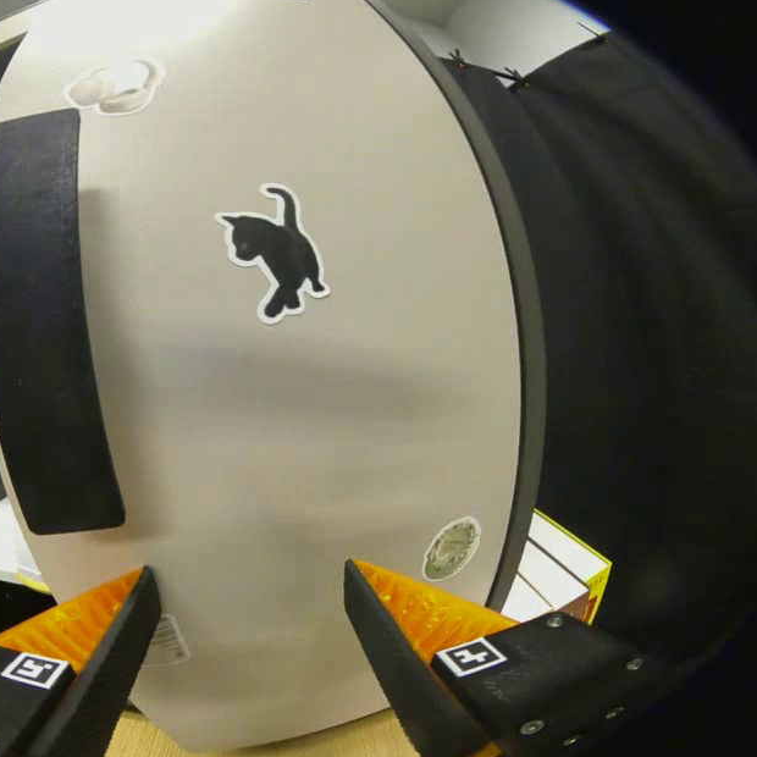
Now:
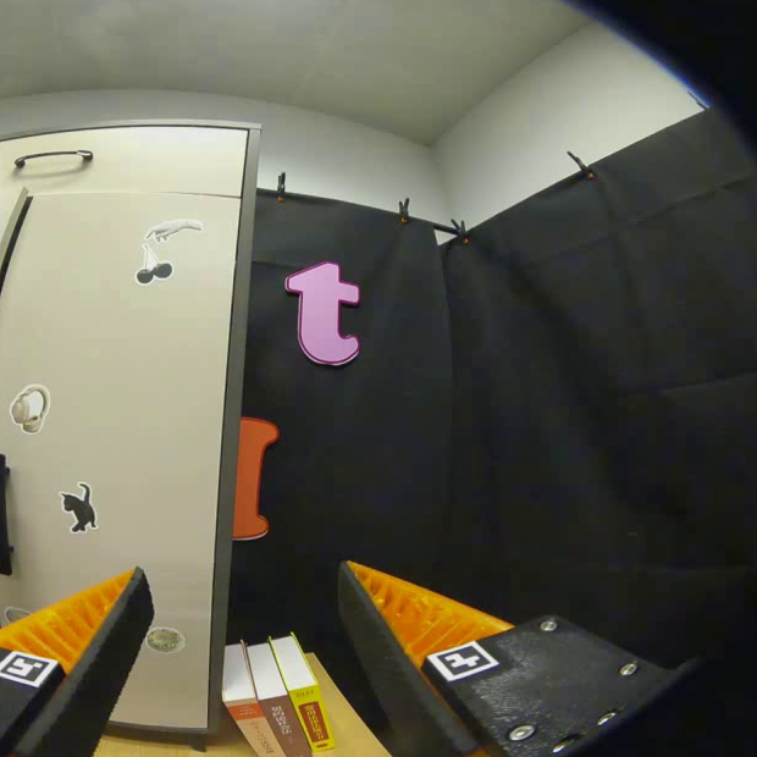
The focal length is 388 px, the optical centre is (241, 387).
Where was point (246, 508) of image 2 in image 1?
hidden
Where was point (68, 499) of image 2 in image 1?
[248, 229]
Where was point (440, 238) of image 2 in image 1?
[503, 83]
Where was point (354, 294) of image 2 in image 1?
hidden
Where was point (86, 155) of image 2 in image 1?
out of view
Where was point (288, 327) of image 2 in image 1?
hidden
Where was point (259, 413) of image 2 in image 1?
hidden
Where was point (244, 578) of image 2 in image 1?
hidden
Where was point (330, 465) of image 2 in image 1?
hidden
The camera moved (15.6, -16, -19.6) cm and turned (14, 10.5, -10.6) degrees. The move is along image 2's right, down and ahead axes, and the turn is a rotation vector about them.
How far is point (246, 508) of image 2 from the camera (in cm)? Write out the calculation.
In image 1: hidden, so can't triangulate
Depth by eye ≈ 90.6 cm
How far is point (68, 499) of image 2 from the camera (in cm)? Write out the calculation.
In image 1: (248, 229)
Lens distortion: too large to triangulate
Depth by eye ≈ 34.1 cm
